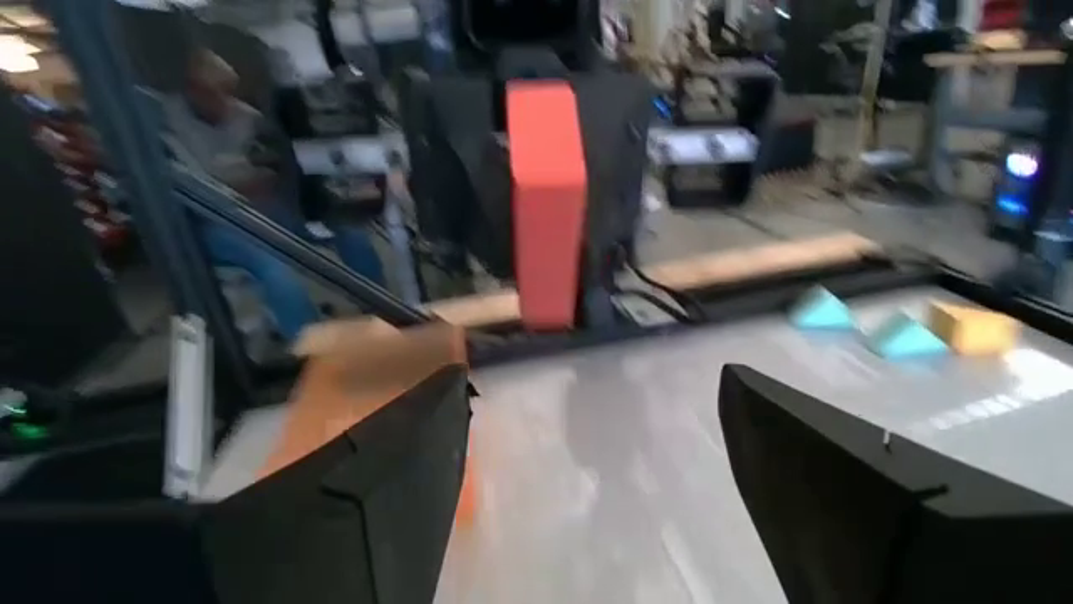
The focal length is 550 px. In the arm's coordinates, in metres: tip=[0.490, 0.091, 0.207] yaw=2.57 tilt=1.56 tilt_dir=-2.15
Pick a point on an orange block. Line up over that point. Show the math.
Orange block: pixel (549, 173)
Spot straight below the gripper: below the picture
Error right in the picture: about -0.002 m
Error up in the picture: about 0.027 m
Picture right, in the arm's axes = (cos(yaw), sin(yaw)) = (cos(2.57), sin(2.57)) = (-0.841, 0.541)
Picture up, in the arm's axes = (-sin(yaw), cos(yaw)) = (-0.541, -0.841)
Move = error right * picture right + error up * picture up = -0.002 * (-0.841, 0.541) + 0.027 * (-0.541, -0.841) = (-0.013, -0.024) m
Target = tip + move = (0.490, 0.091) + (-0.013, -0.024) = (0.477, 0.067) m
Distance to move = sqrt((-0.013)^2 + (-0.024)^2) = 0.027 m
Lined up before moving (within 0.02 m)? 0.027 >= 0.02, so no
